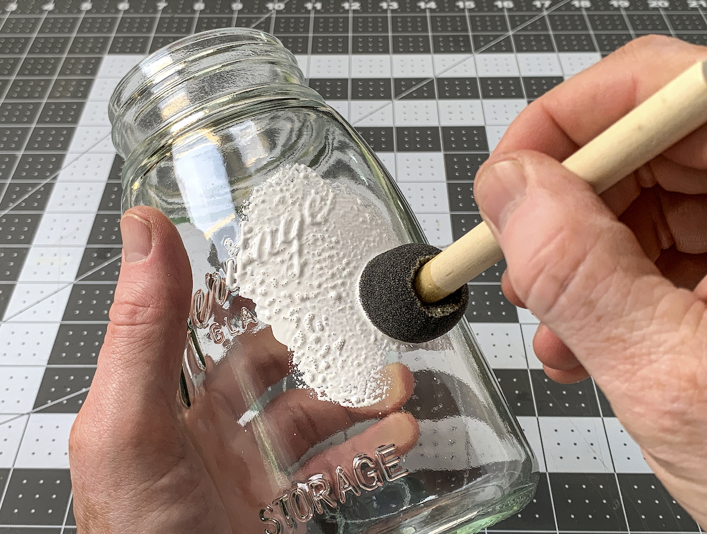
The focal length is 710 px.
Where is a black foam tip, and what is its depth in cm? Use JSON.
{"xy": [403, 298], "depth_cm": 20.1}
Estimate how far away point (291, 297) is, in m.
0.209
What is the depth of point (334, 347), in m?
0.210
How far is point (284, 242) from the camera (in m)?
0.211
